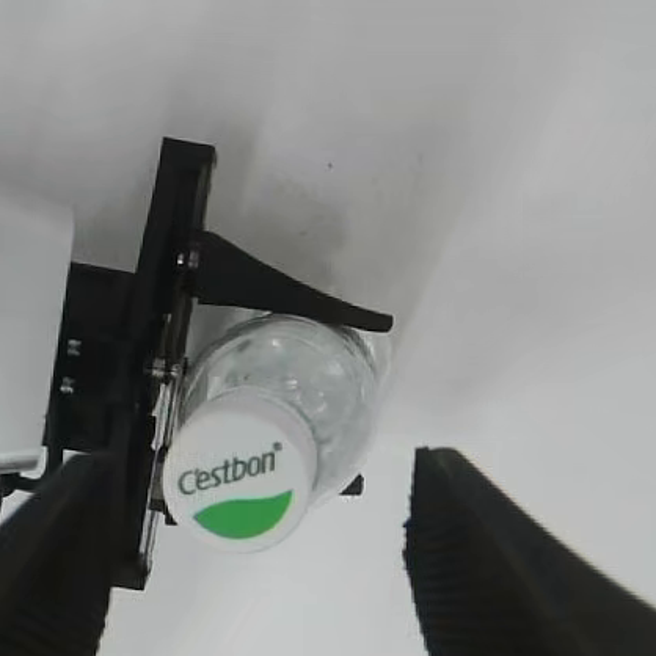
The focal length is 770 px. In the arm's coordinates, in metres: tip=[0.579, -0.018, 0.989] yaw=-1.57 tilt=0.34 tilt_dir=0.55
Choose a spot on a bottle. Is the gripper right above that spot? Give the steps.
Bottle: pixel (278, 404)
Spot straight below the gripper: (294, 444)
Offset right in the image ≈ -0.004 m
Offset up in the image ≈ 0.007 m
Image right, in the arm's axes = (cos(yaw), sin(yaw)) = (cos(-1.57), sin(-1.57)) = (0.001, -1.000)
Image up, in the arm's axes = (-sin(yaw), cos(yaw)) = (1.000, 0.001)
Move = offset right · image right + offset up · image up = -0.004 · (0.001, -1.000) + 0.007 · (1.000, 0.001) = (0.007, 0.004) m
Target = tip + move = (0.579, -0.018) + (0.007, 0.004) = (0.586, -0.014) m
Length of the move = √(0.007² + 0.004²) = 0.008 m
Lined up (within 0.02 m)? 0.008 < 0.02, so yes
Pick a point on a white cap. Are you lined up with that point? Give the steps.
White cap: pixel (240, 462)
Spot straight below the gripper: (294, 444)
Offset right in the image ≈ -0.011 m
Offset up in the image ≈ -0.004 m
Image right, in the arm's axes = (cos(yaw), sin(yaw)) = (cos(-1.57), sin(-1.57)) = (0.001, -1.000)
Image up, in the arm's axes = (-sin(yaw), cos(yaw)) = (1.000, 0.001)
Move = offset right · image right + offset up · image up = -0.011 · (0.001, -1.000) + (-0.004) · (1.000, 0.001) = (-0.004, 0.011) m
Target = tip + move = (0.579, -0.018) + (-0.004, 0.011) = (0.575, -0.007) m
Length of the move = √((-0.004)² + 0.011²) = 0.012 m
Lined up (within 0.02 m)? 0.012 < 0.02, so yes
